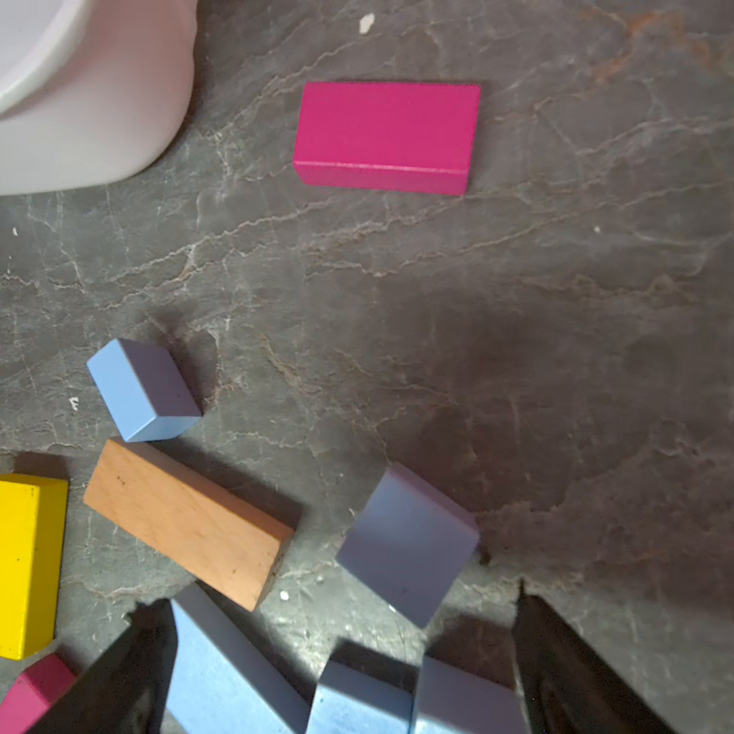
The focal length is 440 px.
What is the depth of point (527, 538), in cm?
14.1
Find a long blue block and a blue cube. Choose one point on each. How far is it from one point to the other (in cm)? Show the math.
Long blue block: at (363, 710), depth ≈ 13.4 cm
Blue cube: at (143, 389), depth ≈ 14.3 cm
Gap across the image ≈ 11.6 cm
Depth gap = 14.3 − 13.4 = 0.9 cm
Distance = √(gap across the image² + depth gap²) = √(11.6² + 0.9²) = 11.6 cm
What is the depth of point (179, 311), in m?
0.174
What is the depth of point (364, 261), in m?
0.159
